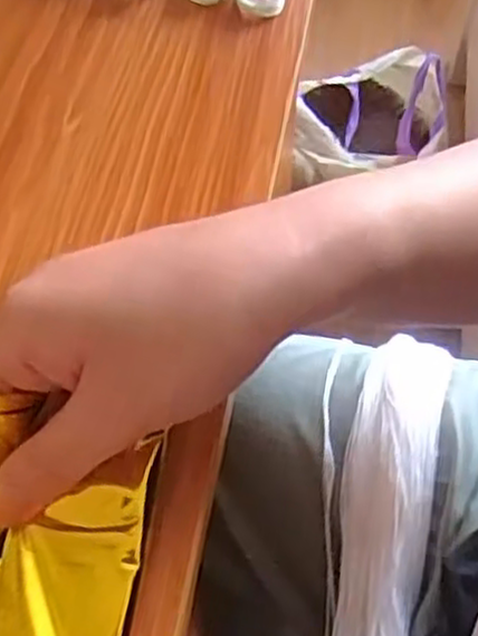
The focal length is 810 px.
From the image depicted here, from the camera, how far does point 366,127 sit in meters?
1.22

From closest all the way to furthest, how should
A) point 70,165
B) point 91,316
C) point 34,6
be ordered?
point 91,316 < point 70,165 < point 34,6

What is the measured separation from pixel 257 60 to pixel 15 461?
0.24 meters

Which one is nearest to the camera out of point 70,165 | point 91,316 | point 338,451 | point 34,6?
point 91,316

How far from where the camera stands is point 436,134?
3.512 feet

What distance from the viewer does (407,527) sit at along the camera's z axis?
50.3 cm

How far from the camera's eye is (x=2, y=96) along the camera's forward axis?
38.4 centimetres

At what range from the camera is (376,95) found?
1195mm

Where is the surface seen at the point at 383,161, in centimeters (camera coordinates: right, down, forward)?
(19.9, -21.6, 108.9)

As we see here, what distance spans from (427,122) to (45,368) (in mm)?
1030

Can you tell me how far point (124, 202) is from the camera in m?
0.36

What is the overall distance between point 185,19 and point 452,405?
0.30 m

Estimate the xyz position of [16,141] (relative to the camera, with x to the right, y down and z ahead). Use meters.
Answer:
(-0.100, -0.081, 0.372)

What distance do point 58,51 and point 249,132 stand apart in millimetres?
103

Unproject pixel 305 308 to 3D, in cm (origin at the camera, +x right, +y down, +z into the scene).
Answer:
(2.2, -0.4, 26.0)

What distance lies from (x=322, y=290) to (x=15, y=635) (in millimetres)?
140

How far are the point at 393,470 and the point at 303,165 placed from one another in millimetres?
663

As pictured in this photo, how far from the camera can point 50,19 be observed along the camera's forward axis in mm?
411

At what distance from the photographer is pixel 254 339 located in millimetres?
256

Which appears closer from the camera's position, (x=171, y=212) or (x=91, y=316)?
(x=91, y=316)

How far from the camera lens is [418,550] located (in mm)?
498

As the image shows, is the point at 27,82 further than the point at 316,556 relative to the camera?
No

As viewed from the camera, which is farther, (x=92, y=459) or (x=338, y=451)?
(x=338, y=451)
